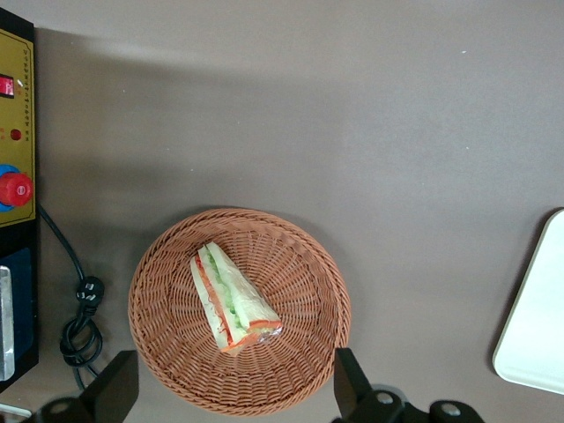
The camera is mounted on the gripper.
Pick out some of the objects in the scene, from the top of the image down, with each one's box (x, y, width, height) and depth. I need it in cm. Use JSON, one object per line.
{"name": "yellow black control box", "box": [0, 29, 35, 198], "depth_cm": 41.1}
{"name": "black power cord", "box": [38, 204, 66, 186], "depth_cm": 51.6}
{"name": "brown wicker basket", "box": [129, 209, 222, 207], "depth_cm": 49.4}
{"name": "white plastic tray", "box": [494, 211, 70, 183], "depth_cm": 49.7}
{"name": "wrapped sandwich", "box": [190, 242, 92, 113], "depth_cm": 38.4}

